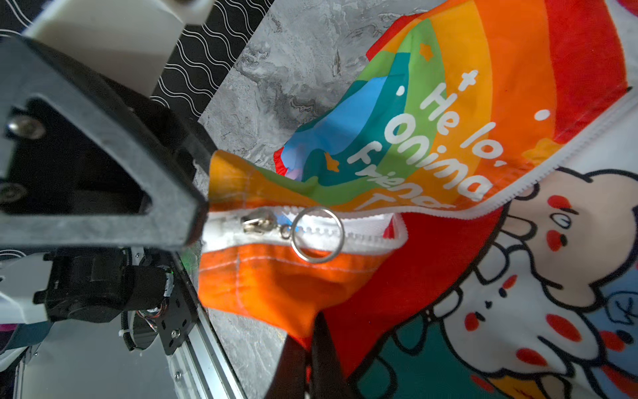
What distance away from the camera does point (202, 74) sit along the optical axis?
1.813ft

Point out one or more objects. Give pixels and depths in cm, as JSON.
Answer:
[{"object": "lettered jacket", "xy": [449, 103], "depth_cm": 18.3}]

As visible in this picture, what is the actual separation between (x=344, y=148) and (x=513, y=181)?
0.407 ft

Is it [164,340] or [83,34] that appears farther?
[164,340]

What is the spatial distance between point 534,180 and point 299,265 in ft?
0.569

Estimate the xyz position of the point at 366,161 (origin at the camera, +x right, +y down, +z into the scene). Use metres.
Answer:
(0.051, -0.026, 0.192)

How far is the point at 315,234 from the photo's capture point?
87 millimetres

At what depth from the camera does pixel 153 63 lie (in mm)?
114

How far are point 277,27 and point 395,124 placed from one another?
1.390 feet

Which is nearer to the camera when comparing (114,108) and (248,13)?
(114,108)

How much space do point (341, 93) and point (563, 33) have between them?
0.221 meters

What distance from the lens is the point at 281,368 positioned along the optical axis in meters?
0.064

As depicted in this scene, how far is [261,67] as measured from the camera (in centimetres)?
46.4

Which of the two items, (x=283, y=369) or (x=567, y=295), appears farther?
(x=567, y=295)

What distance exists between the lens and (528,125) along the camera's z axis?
16.3cm

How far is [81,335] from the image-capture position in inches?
18.99

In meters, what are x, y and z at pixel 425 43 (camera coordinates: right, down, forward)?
(0.103, -0.123, 0.194)

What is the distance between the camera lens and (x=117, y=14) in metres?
0.095
